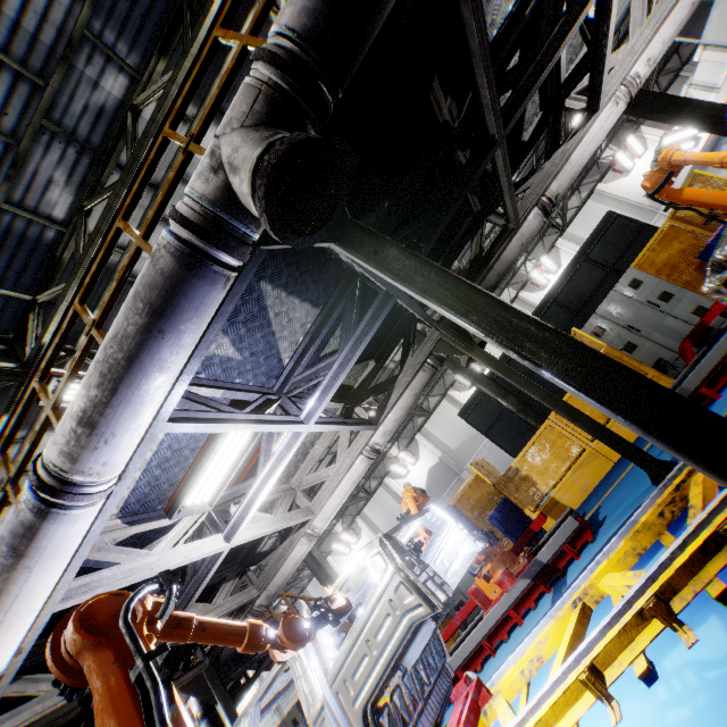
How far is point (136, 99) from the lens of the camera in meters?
5.94

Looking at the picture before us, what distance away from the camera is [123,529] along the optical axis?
13.6ft

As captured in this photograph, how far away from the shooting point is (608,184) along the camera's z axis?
23.1 meters

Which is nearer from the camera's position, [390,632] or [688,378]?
[390,632]

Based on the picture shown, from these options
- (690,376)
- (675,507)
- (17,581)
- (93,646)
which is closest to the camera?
(93,646)

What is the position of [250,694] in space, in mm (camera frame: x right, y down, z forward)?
(-9168, 26858, 29484)

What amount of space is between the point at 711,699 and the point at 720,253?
3.62m

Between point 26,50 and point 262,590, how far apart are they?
925 cm

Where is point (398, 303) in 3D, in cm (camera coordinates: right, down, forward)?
(54, -93, 564)

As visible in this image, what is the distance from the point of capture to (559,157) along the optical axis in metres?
5.61

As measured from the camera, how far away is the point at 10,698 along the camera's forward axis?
157 inches

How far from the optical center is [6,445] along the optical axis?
4.12 meters

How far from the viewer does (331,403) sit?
5934 mm

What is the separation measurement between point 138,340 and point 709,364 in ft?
21.3

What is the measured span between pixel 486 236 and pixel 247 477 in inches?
686

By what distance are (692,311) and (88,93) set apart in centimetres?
1249

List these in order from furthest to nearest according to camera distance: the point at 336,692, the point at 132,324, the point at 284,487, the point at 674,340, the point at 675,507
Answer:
the point at 674,340
the point at 284,487
the point at 675,507
the point at 336,692
the point at 132,324

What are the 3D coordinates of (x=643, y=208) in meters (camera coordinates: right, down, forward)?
(16.96, -9.39, 22.02)

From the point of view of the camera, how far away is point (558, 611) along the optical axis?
11.7 feet

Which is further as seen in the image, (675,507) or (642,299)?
(642,299)

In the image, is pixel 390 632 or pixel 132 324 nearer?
pixel 132 324

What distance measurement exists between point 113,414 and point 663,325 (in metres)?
10.7

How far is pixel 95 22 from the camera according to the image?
5332 millimetres
